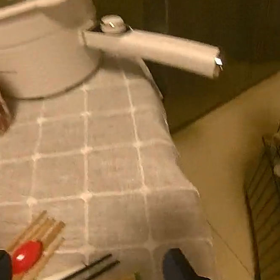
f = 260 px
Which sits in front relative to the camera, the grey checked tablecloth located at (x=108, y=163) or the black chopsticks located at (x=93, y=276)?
the black chopsticks
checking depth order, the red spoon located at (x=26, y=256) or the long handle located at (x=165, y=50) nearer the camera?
the red spoon
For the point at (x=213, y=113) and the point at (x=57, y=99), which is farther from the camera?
the point at (x=213, y=113)
